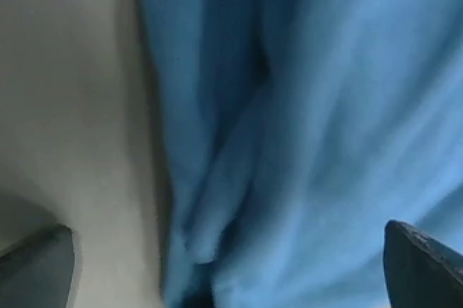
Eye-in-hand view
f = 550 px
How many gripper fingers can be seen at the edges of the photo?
Two gripper fingers can be seen.

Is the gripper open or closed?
The gripper is open, with a wide gap between its fingers.

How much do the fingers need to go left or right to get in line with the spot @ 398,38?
4.1 centimetres right

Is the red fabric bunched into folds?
The fabric is bunched into folds, but it is blue rather than red.

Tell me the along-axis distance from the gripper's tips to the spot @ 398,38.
2.7 centimetres

